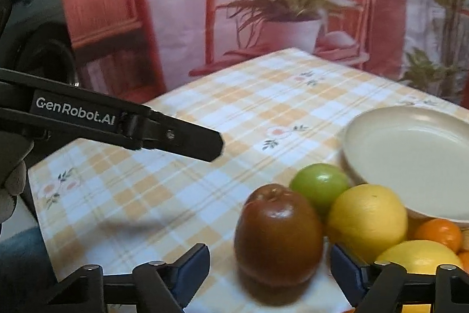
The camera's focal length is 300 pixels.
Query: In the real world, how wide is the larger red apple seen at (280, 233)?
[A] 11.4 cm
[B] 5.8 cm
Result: [B] 5.8 cm
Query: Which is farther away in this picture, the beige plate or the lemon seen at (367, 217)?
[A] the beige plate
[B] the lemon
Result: [A] the beige plate
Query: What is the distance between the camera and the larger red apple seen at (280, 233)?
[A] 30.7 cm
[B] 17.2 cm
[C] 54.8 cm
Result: [B] 17.2 cm
